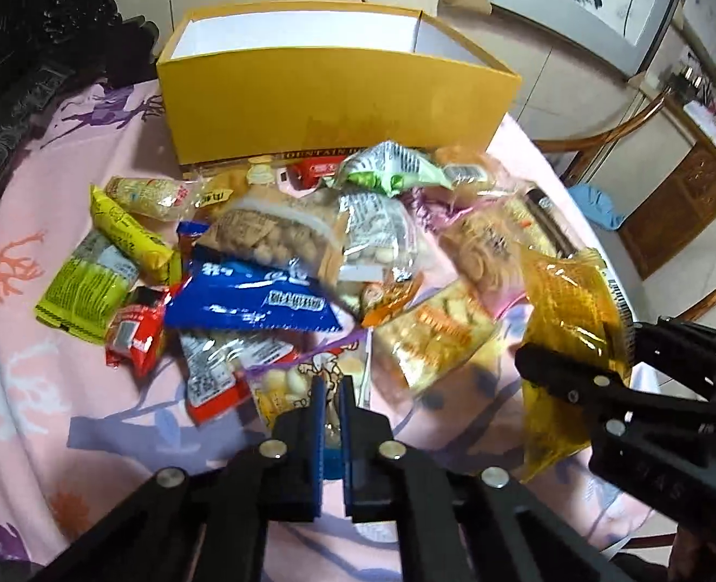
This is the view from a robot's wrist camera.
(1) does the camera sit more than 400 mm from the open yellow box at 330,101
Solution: No
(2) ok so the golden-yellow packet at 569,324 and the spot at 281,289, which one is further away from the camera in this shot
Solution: The spot at 281,289 is the farther one.
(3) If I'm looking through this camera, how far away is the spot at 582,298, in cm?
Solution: I'd say 11.6 cm.
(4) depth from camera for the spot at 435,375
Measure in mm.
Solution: I'd say 191 mm.
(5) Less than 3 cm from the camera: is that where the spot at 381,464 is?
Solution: No
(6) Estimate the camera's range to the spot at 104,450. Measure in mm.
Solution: About 145 mm.
